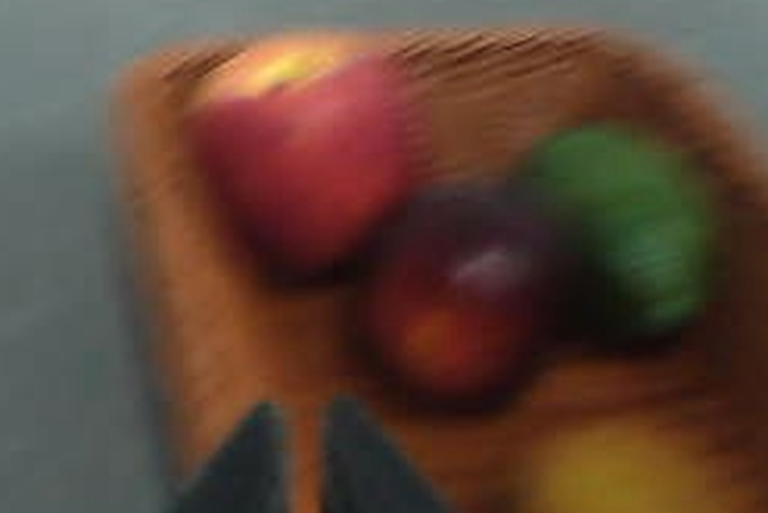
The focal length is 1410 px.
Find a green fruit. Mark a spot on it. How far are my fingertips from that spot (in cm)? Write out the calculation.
Where the fingertips would meet: at (317, 443), depth: about 12.3 cm
Green fruit: at (632, 197), depth: about 40.6 cm
Ahead = object depth - fingertip depth = 40.6 - 12.3 = 28.3 cm
Right of the fingertips: about 9.3 cm
Down from the fingertips: about -0.3 cm
Total distance = sqrt(ahead^2 + right^2 + down^2) = sqrt(28.3^2 + 9.3^2 + (-0.3)^2) = 29.8 cm
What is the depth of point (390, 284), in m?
0.38
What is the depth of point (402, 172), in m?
0.42
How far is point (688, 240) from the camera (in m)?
0.40
